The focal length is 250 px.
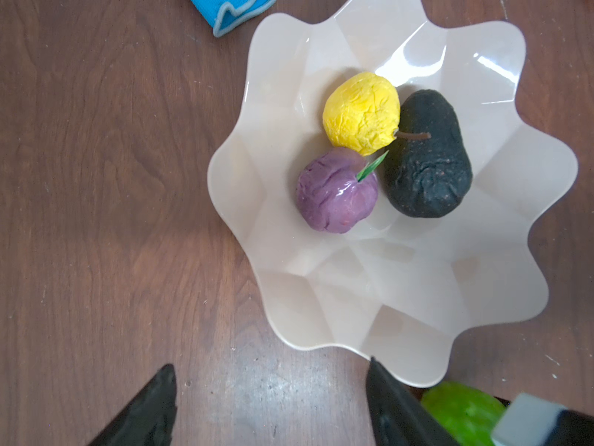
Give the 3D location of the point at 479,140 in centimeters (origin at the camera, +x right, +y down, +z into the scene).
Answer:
(15.7, -6.6, 23.6)

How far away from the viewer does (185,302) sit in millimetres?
200

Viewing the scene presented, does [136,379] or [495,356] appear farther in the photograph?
[495,356]

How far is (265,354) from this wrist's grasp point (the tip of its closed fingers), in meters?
0.132

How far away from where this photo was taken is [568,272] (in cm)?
28.4

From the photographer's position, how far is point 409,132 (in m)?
0.192

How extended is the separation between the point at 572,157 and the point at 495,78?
0.264 ft

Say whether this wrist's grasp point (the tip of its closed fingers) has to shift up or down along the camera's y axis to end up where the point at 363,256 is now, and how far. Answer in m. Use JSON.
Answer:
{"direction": "up", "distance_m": 0.026}

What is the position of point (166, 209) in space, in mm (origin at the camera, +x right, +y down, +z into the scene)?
(-110, -10, 202)

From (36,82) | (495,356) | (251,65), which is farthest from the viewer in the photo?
(495,356)

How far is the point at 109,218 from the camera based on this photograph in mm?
192

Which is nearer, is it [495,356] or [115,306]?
[115,306]

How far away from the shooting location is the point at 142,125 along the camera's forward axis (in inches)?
7.95

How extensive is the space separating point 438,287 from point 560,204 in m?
0.196

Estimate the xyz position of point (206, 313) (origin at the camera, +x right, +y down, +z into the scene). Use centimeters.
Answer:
(-7.7, 7.2, 20.4)

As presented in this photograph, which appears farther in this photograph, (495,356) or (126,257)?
(495,356)

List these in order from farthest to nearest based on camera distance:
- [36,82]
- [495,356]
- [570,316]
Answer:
1. [570,316]
2. [495,356]
3. [36,82]

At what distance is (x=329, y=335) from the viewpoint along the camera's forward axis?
0.545 feet

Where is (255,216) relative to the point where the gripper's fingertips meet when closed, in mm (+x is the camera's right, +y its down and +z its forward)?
(-20, -57, 83)

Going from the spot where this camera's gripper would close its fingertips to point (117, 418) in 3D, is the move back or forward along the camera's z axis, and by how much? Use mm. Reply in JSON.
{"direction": "back", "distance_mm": 30}

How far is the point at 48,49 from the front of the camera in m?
0.190

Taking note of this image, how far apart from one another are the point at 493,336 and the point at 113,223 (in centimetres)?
36.2

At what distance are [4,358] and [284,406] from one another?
22.4 centimetres

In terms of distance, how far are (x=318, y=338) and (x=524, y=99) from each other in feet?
1.040

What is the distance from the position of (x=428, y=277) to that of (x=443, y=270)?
12mm

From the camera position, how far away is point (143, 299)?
19.3 centimetres

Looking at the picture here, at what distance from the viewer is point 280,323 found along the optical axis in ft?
0.490
